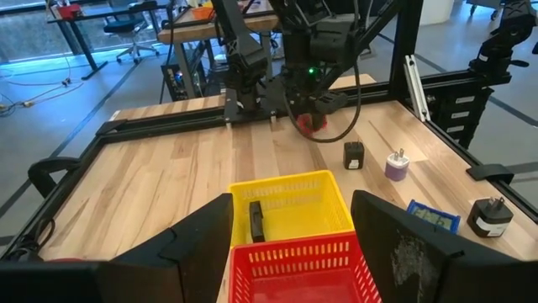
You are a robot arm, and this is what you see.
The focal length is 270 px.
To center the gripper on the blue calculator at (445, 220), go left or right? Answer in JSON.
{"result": "right"}
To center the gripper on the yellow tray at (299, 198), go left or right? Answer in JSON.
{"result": "right"}
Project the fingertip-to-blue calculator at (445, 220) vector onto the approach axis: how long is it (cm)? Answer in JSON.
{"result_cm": 21.2}
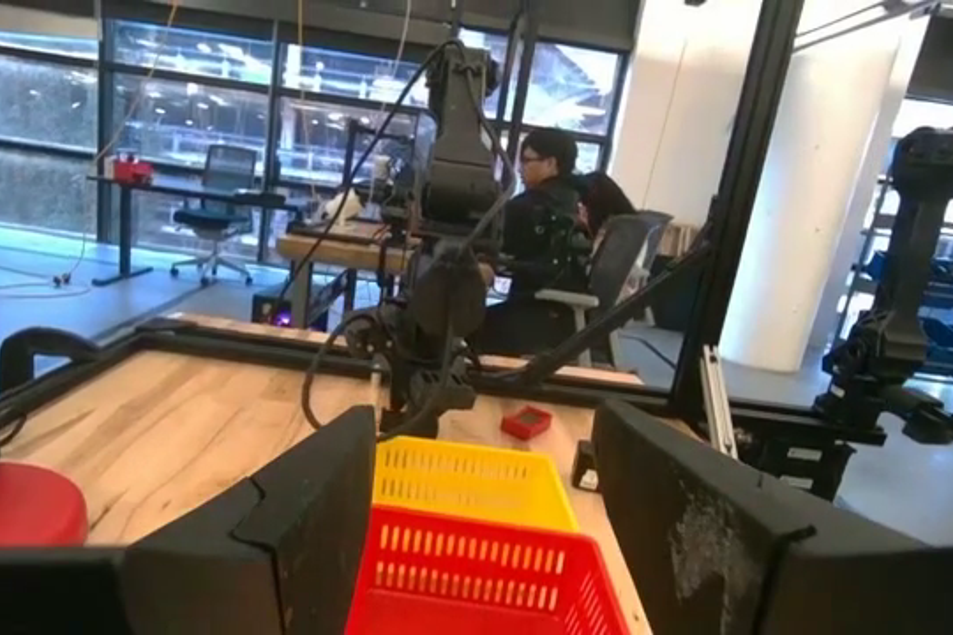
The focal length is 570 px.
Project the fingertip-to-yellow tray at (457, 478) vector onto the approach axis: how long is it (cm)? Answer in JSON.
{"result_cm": 30.1}
